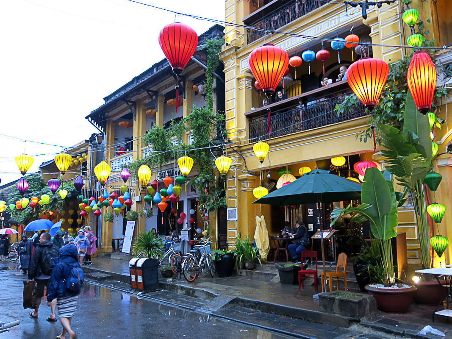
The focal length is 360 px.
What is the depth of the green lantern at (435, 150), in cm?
806.2
